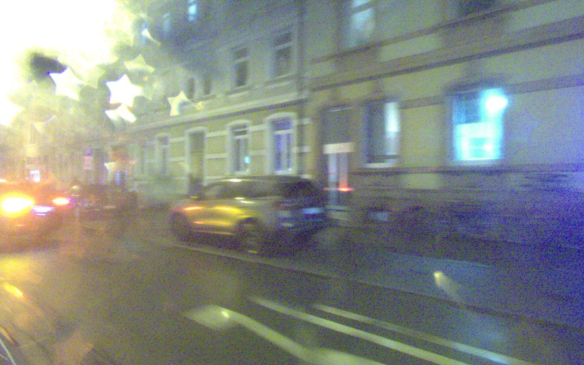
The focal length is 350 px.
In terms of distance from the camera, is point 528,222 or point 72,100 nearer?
point 528,222

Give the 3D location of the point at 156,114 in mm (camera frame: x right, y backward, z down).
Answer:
(-7377, -18910, -3569)

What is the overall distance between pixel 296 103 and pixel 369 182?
156 inches

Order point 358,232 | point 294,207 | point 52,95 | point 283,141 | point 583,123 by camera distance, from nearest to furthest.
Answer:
point 294,207 < point 583,123 < point 358,232 < point 283,141 < point 52,95

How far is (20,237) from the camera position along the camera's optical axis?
790cm

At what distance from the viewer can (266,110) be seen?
44.8 ft

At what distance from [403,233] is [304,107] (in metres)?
5.43

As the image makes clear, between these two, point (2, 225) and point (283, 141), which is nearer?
point (2, 225)

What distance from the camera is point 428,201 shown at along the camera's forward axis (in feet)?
31.7

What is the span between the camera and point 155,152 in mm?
18979

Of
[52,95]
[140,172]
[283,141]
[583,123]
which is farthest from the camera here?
[52,95]

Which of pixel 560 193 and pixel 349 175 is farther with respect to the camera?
pixel 349 175

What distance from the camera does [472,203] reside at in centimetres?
901

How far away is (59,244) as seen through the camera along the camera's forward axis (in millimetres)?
8796

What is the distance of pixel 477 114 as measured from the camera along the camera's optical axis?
9.32 meters

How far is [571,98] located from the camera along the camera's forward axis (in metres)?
7.81

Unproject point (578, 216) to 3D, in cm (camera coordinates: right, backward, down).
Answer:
(607, -764, 70)

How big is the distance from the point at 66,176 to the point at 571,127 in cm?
3134

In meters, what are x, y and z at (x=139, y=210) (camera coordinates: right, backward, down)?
(-8.25, -19.00, 1.46)

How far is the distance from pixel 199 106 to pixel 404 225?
10933 mm

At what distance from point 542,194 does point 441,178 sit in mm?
2223

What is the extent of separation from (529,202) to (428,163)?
247 cm

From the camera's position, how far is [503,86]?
8.54m
